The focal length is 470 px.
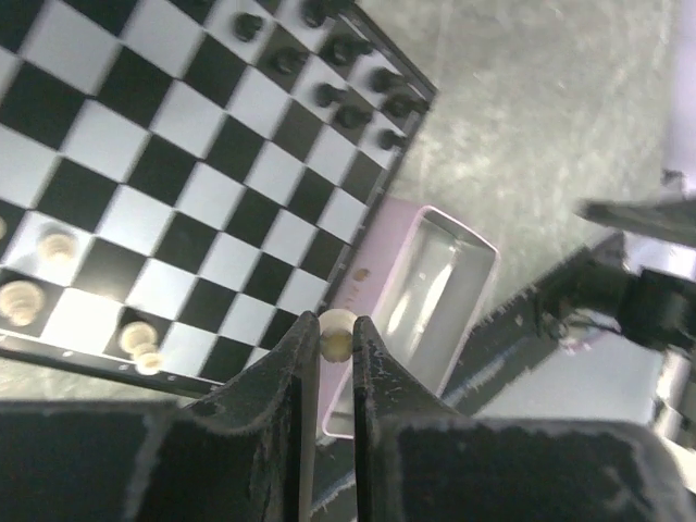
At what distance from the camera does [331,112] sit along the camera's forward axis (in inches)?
12.54

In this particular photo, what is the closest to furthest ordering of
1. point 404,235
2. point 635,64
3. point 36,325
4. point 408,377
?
point 408,377 → point 36,325 → point 404,235 → point 635,64

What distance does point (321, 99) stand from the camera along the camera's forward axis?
31.0 cm

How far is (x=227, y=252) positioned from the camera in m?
0.30

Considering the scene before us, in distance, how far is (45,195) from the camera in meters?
0.24

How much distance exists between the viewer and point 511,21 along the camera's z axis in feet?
1.37

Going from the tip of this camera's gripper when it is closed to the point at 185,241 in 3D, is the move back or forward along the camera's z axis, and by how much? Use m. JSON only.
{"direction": "forward", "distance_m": 0.136}

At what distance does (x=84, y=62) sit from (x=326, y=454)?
35.3 cm

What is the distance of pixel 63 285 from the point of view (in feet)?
0.83

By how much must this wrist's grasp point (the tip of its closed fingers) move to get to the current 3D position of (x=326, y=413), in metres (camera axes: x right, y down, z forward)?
(-0.014, 0.105, 0.231)

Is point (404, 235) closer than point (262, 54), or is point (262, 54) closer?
point (262, 54)

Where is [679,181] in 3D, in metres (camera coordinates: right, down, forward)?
(0.523, -0.126, 0.723)

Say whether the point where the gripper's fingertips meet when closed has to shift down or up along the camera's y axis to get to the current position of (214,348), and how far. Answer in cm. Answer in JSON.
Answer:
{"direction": "down", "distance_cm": 4.0}

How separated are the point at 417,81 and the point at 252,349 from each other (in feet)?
0.77

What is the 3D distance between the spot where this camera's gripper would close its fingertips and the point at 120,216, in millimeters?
171

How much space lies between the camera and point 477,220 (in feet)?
1.52

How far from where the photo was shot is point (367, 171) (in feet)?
1.15

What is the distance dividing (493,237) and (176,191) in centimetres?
32.8

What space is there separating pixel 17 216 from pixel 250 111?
136 mm

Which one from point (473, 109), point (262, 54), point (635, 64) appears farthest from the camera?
point (635, 64)

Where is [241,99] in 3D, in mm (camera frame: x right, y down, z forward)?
(-63, -96, 281)

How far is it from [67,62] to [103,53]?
0.67 inches

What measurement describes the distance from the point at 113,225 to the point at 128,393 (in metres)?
0.12

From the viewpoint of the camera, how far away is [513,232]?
0.50 m

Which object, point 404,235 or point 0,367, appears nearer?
point 0,367

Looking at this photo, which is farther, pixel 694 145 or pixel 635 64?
pixel 694 145

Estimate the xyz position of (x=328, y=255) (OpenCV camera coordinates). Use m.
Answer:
(-0.014, -0.004, 0.350)
